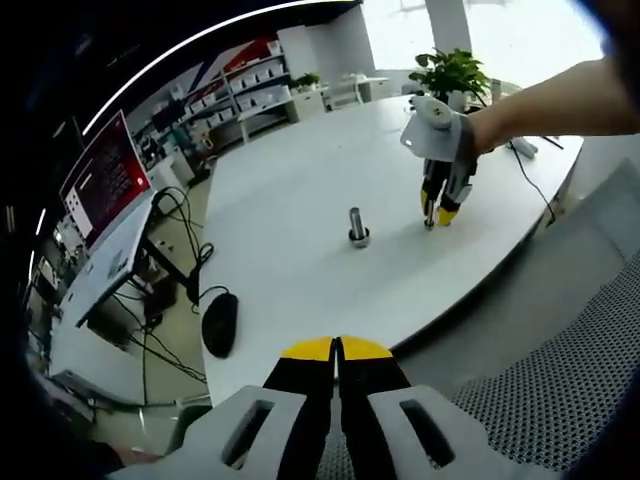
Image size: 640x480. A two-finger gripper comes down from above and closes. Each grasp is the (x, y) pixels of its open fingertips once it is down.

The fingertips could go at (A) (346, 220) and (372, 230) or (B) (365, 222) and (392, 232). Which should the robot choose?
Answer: A

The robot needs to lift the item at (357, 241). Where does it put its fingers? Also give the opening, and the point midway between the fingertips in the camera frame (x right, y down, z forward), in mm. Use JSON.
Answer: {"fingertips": [[345, 234], [368, 217]], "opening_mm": 49, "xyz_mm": [39, -26, 331]}

